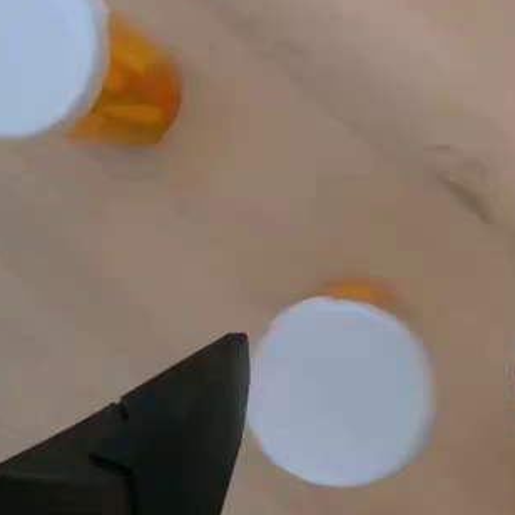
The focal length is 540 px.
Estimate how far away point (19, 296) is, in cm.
20.1
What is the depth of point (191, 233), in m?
0.19
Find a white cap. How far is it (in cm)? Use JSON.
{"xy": [343, 388], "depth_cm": 12.5}
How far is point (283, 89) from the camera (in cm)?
18.7
